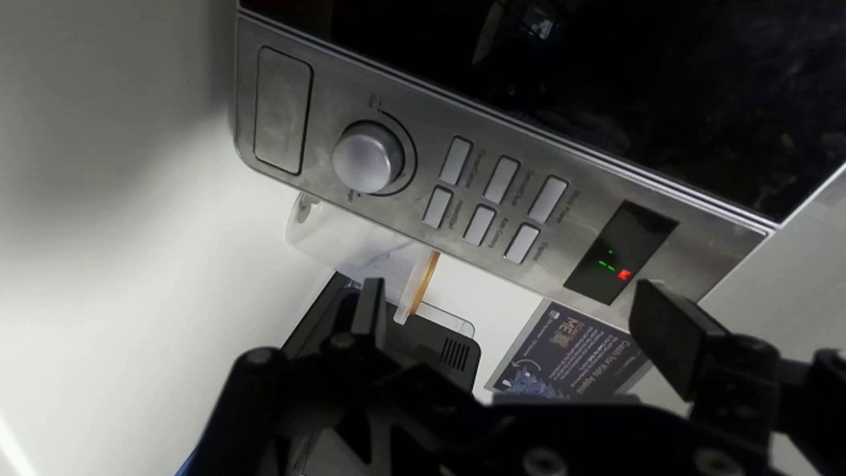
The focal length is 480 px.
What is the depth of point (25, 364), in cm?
19.8
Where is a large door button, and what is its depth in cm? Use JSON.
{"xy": [283, 111], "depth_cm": 22.8}
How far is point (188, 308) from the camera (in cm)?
30.9
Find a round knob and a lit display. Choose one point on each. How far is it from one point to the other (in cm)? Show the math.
Round knob: at (369, 157), depth ≈ 21.4 cm
Lit display: at (622, 252), depth ≈ 21.1 cm
Gap across the image ≈ 11.8 cm
Depth gap = 21.4 - 21.1 = 0.3 cm
Distance = √(gap across the image² + depth gap²) = √(11.8² + 0.3²) = 11.8 cm
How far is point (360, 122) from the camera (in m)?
0.22
